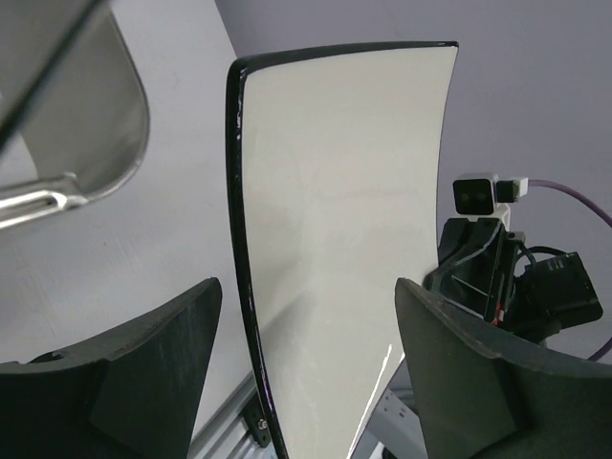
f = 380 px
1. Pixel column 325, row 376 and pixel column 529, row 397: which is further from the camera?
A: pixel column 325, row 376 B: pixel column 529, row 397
A
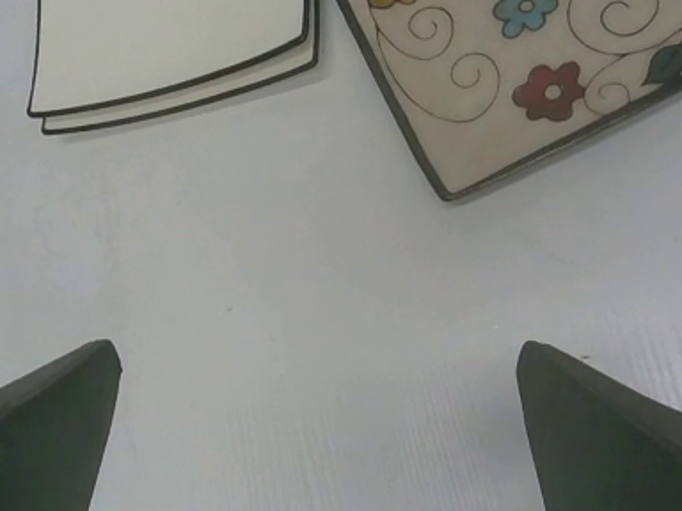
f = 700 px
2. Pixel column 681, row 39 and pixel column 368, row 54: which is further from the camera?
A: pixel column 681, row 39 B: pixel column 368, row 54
B
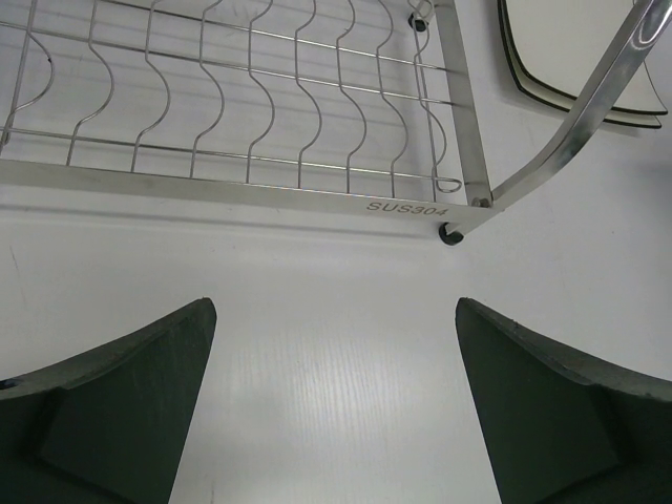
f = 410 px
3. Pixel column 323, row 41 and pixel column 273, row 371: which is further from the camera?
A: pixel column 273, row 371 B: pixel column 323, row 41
B
